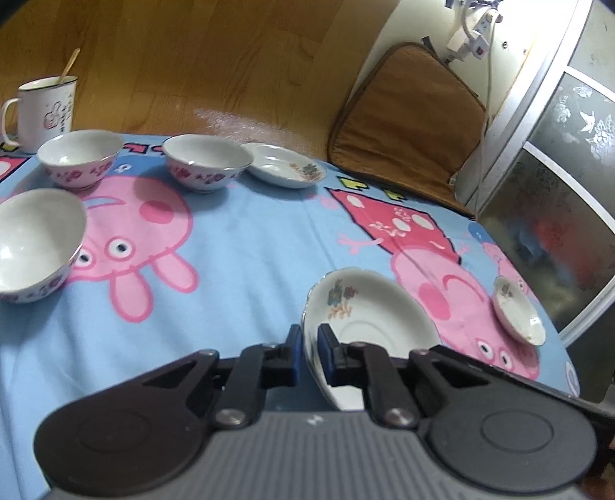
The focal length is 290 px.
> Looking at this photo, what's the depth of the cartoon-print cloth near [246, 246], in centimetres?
22.8
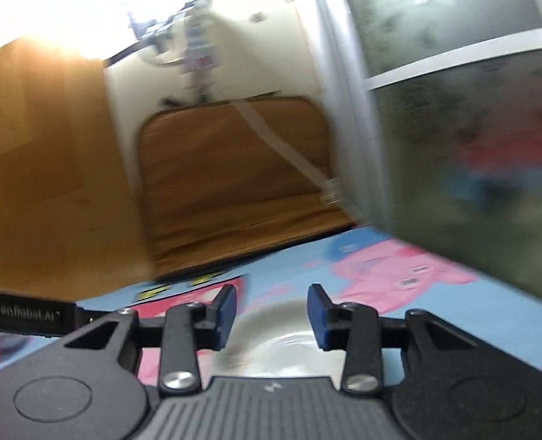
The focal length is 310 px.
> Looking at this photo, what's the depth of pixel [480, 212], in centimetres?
38.6
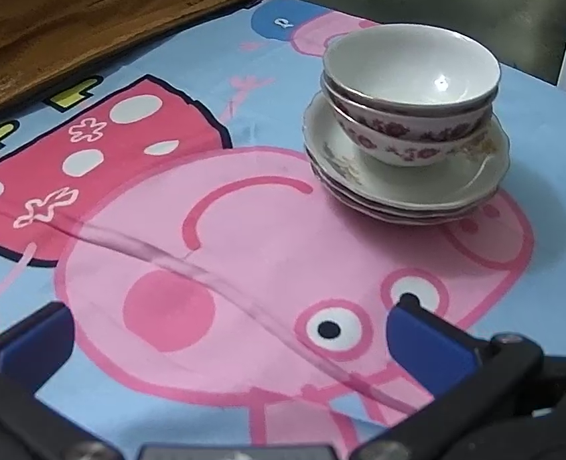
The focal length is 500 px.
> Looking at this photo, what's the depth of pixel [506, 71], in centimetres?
39.5
